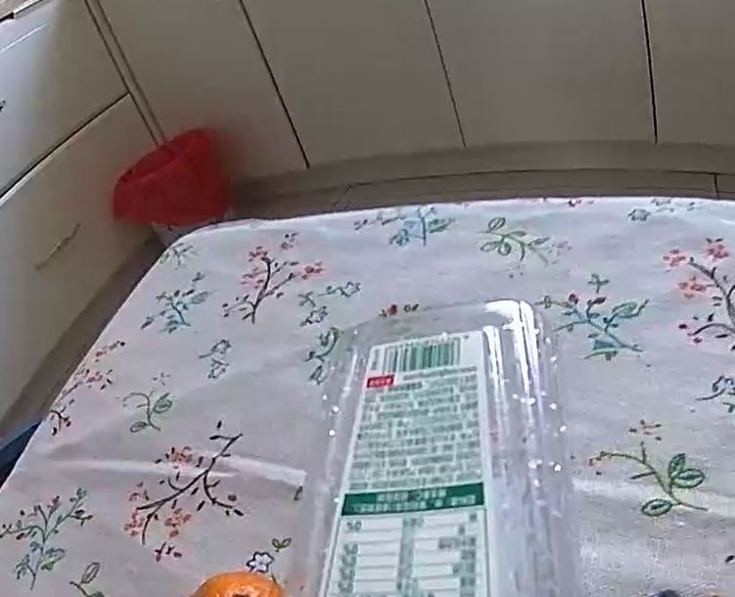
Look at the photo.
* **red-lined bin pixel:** x=169, y=177
